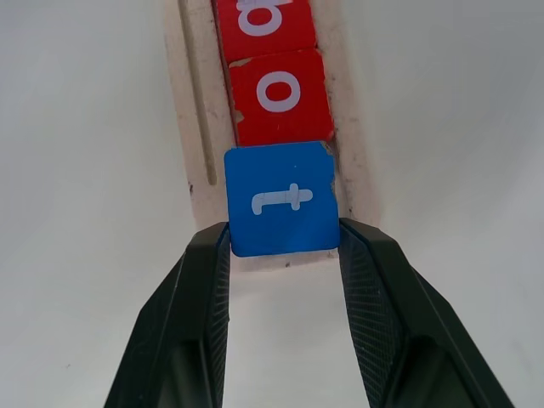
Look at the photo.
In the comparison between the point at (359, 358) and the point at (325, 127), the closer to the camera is the point at (359, 358).
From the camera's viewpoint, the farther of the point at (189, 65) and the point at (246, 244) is the point at (189, 65).
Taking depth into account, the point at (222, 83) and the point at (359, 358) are 9.6 cm apart.
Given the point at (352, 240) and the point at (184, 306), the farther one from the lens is the point at (352, 240).
